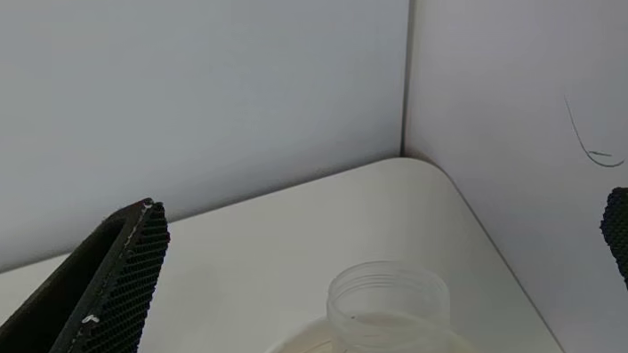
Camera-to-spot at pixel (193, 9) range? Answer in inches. 9.9 in
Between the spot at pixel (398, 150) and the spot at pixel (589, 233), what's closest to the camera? the spot at pixel (589, 233)
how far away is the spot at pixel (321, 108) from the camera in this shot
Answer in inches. 12.2 in
